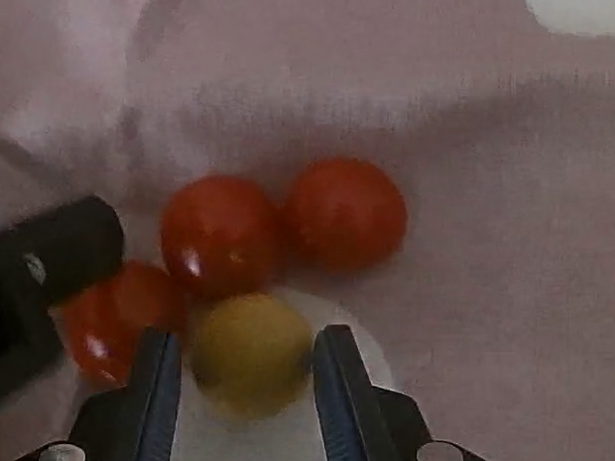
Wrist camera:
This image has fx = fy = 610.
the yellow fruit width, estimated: 27 mm.
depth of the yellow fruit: 118 mm.
